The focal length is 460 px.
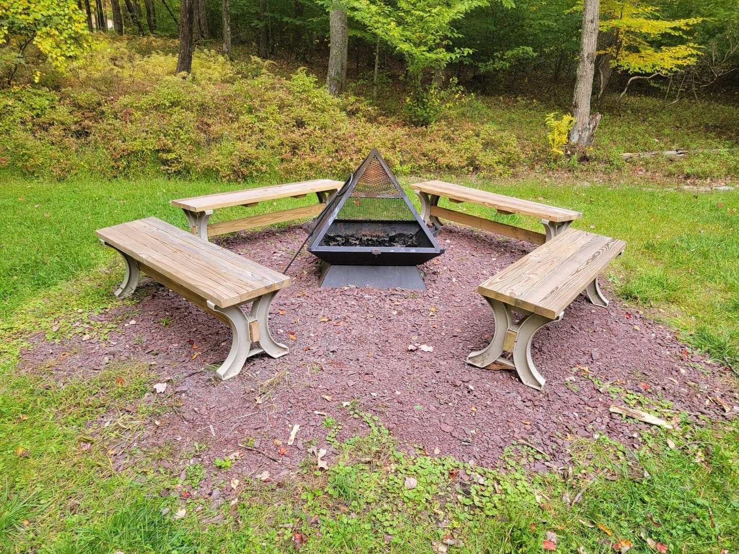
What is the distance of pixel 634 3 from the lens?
33.3 feet

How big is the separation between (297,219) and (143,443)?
3937 millimetres

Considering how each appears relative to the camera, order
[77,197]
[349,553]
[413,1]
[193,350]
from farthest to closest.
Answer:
1. [413,1]
2. [77,197]
3. [193,350]
4. [349,553]

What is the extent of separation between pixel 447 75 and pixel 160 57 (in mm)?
8327

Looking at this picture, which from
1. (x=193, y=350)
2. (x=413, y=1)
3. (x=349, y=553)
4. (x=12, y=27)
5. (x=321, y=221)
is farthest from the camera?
(x=413, y=1)

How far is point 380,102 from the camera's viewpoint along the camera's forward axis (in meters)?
11.8

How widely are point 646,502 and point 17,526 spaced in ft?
8.72

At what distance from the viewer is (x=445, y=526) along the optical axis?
191 cm

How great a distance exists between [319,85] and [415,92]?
166 inches

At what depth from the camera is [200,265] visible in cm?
295

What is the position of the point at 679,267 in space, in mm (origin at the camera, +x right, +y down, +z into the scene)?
(3016, -92, 4434)

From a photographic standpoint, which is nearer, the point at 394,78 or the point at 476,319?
the point at 476,319

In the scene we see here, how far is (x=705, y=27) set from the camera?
12.2 m

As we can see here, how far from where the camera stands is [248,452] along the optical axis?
7.34 feet

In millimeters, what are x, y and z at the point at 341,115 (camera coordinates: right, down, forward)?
(-541, -3131, 8805)

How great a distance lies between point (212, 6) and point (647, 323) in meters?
19.1

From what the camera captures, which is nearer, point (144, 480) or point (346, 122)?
point (144, 480)

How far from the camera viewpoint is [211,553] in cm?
178

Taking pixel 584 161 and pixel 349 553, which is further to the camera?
pixel 584 161

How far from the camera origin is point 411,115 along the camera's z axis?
9.84m

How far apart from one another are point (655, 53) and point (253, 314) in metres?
11.8

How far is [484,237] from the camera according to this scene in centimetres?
545

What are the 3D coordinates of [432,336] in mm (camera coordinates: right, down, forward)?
(454, 428, 3291)
